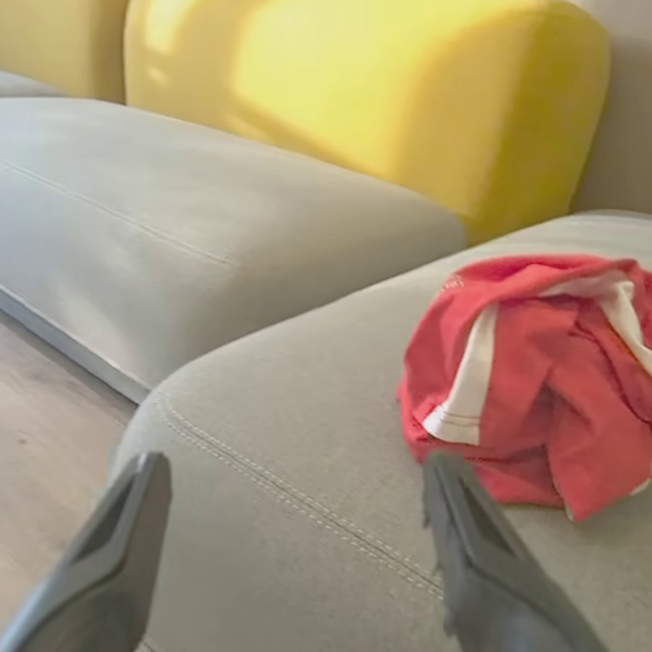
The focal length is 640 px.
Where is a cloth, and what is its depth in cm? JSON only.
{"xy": [575, 370], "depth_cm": 37.2}
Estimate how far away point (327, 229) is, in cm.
86.3
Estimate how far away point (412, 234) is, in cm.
98.1
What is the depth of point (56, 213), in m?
0.947
